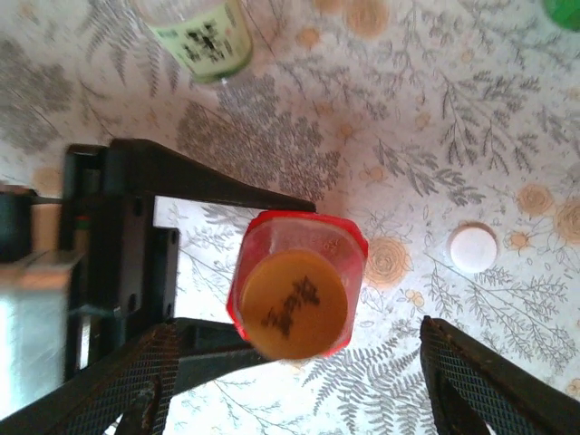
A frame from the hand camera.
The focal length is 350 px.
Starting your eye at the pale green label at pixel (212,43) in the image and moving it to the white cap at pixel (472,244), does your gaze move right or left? right
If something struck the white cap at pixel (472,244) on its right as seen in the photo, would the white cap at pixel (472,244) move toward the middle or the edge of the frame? the middle
